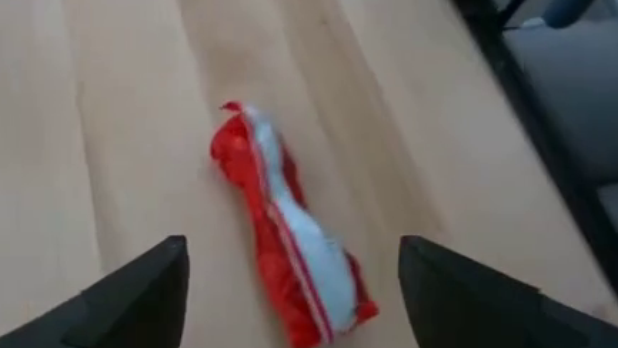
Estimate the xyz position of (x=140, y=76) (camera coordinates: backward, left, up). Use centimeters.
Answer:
(-17.0, 6.4, 3.7)

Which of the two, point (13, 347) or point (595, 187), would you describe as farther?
point (595, 187)

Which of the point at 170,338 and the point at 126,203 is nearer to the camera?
the point at 170,338

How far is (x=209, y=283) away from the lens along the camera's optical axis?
14.6cm

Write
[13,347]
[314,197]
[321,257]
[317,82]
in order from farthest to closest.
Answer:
[317,82], [314,197], [321,257], [13,347]

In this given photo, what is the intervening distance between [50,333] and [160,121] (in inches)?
4.57

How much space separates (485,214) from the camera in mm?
193

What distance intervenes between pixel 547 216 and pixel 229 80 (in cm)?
14.2

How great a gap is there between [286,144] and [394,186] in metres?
0.045

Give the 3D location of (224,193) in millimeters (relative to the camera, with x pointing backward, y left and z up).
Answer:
(-161, 30, -7)

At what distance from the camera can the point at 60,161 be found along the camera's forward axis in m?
0.146

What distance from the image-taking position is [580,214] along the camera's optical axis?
0.685ft

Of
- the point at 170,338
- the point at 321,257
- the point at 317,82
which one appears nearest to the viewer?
the point at 170,338

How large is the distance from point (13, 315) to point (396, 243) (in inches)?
5.03

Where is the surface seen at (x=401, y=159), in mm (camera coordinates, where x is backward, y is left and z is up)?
(-192, -37, 6)

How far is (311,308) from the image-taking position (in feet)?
0.431

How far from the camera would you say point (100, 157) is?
151 millimetres

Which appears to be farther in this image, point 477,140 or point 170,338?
point 477,140

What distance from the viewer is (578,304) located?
0.618 ft

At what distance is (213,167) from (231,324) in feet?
0.179

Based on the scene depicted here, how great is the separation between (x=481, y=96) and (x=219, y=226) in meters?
0.139

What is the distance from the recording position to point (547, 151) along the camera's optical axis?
0.219m

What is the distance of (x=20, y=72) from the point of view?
155 millimetres
